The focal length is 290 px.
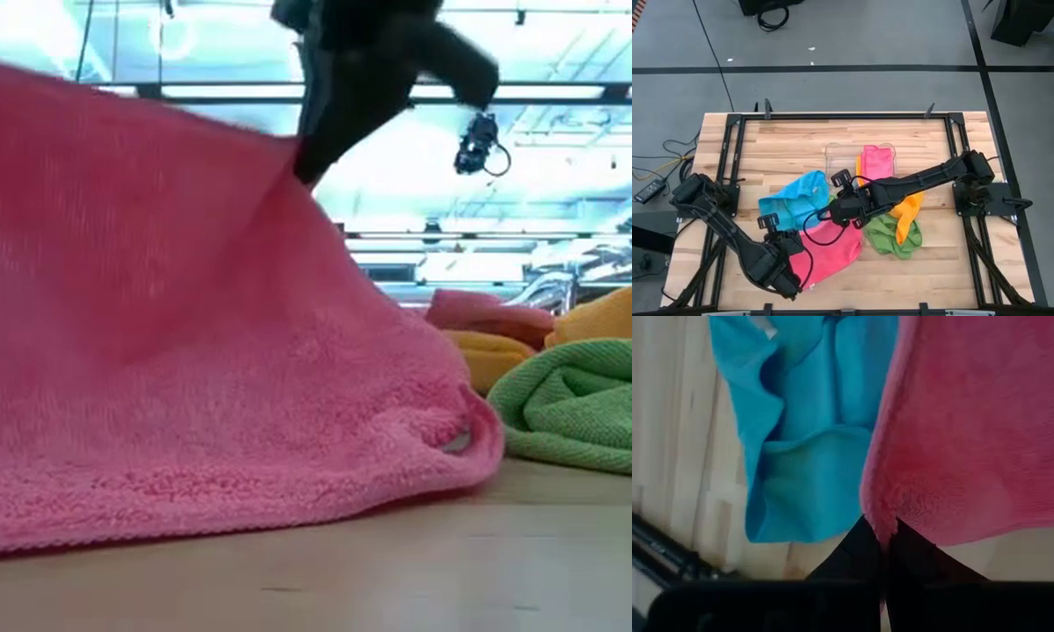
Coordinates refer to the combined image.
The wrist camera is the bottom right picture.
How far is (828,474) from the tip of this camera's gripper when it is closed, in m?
0.151

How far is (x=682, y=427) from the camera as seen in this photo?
0.373 meters

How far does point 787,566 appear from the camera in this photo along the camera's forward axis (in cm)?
32.2

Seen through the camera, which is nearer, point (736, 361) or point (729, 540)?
point (736, 361)

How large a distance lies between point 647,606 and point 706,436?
34.0 cm

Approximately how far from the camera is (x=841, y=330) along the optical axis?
0.709ft

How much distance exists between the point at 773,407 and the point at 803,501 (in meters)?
0.096

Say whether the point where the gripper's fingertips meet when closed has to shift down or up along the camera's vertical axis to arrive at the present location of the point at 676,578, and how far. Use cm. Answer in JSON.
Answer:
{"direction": "down", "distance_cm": 12.6}

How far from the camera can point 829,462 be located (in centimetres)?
25.1

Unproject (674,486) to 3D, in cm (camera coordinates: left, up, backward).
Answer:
(23.2, -1.8, -40.0)

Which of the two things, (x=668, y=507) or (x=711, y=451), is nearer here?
(x=711, y=451)

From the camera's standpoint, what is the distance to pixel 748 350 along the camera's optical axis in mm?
275

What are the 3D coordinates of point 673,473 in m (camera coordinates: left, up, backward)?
(0.232, 0.000, -0.397)

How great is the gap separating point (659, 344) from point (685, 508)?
0.707ft

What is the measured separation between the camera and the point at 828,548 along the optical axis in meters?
0.290

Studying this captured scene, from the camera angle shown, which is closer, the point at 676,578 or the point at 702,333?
the point at 702,333

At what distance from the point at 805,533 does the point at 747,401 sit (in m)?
0.143

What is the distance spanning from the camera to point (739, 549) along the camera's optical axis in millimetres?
356

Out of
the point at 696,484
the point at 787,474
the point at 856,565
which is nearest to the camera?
the point at 856,565

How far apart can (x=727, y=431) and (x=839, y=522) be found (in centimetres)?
17.6

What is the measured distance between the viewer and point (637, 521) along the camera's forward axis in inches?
17.56

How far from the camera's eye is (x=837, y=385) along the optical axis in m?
0.242

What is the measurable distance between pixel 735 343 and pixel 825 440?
5.52 inches

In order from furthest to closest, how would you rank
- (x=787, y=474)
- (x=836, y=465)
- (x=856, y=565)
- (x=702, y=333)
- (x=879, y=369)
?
(x=702, y=333) > (x=787, y=474) > (x=836, y=465) > (x=879, y=369) > (x=856, y=565)

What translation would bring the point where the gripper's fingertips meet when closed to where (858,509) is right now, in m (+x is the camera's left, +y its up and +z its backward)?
(0.001, -0.012, -0.145)

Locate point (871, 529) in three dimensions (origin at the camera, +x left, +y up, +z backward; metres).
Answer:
(-0.009, -0.017, -0.085)

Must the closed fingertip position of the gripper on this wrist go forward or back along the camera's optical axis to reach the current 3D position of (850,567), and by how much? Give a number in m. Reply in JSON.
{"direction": "back", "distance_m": 0.046}
